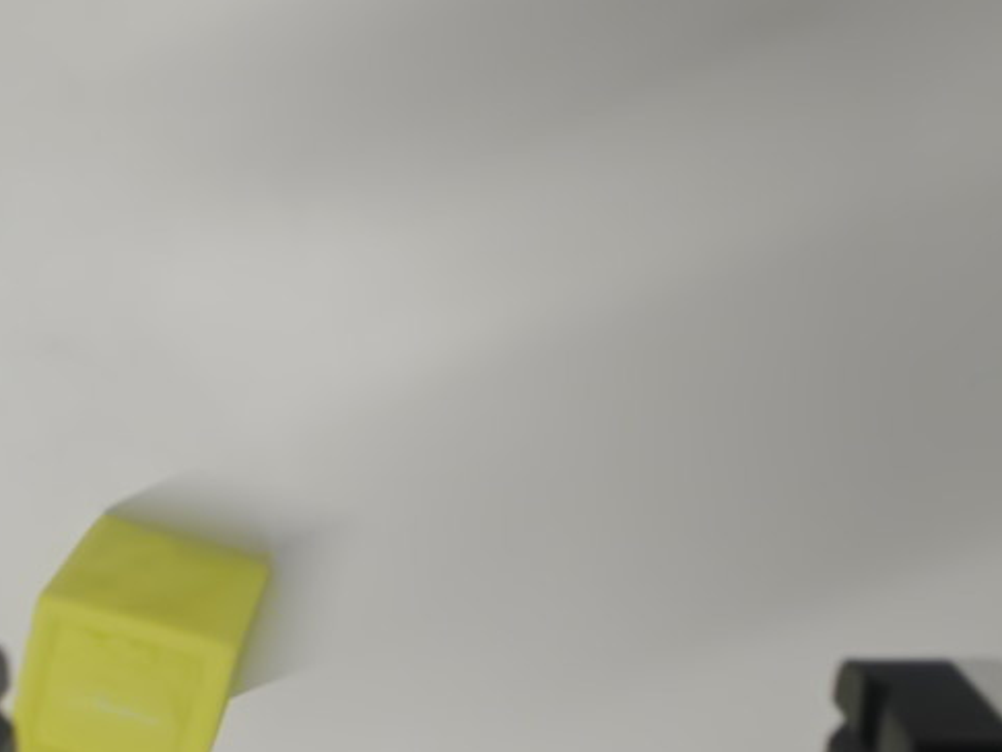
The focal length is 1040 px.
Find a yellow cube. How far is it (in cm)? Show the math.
Pixel: (147, 614)
Edge pixels: (31, 634), (229, 685)
Size in pixels = √((229 - 31)² + (685 - 634)²) = 204 px
Real size ≈ 5.5 cm
Distance from the camera = focal length × real size / size in pixels = 1040 × 5.5 / 204 = 28.0 cm
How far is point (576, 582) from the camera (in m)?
0.332
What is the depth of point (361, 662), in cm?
34.2
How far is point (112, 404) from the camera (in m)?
0.318
